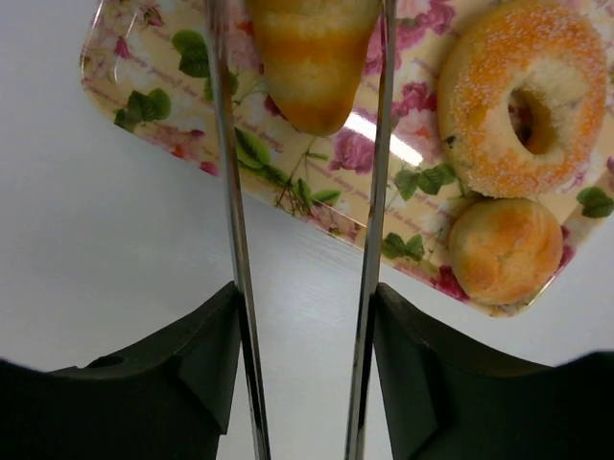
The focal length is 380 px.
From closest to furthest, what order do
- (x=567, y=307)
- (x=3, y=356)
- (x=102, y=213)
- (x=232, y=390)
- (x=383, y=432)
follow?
(x=232, y=390), (x=102, y=213), (x=3, y=356), (x=567, y=307), (x=383, y=432)

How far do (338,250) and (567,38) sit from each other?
0.156 metres

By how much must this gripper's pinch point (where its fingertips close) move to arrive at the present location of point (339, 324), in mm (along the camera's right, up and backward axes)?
(20, -40, -110)

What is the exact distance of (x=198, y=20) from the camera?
17.8 centimetres

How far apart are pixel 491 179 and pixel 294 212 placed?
0.107 m

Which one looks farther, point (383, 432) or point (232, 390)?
point (383, 432)

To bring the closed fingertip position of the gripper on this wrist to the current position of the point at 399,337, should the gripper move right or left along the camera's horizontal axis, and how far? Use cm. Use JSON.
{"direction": "right", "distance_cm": 2.6}

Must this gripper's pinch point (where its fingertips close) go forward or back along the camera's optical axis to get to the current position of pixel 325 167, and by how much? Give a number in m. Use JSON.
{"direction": "forward", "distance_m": 0.064}

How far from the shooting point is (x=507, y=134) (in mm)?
185

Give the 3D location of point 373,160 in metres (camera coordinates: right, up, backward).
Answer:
(0.034, 0.042, -0.214)

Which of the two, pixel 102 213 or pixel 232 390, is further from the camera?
pixel 102 213

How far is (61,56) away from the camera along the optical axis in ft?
0.585

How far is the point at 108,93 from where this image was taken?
0.185 metres

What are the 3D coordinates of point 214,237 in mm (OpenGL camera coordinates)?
(-59, -1, -223)

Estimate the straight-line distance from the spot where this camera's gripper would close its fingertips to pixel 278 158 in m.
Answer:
0.088

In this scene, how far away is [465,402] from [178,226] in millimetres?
191

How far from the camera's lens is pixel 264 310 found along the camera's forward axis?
247 mm

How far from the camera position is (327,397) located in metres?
0.284

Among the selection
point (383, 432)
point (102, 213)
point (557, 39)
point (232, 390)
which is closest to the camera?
point (232, 390)

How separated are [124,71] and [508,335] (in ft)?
0.997

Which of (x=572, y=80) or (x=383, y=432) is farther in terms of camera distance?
(x=383, y=432)

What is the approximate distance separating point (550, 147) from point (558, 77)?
3.4 centimetres

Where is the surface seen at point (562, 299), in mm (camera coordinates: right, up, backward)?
(184, -48, -276)

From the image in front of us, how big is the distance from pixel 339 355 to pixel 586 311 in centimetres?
19.2

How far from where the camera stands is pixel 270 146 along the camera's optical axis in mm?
205

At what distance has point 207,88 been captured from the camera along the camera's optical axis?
19.0 cm

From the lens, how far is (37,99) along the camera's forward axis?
0.603 ft
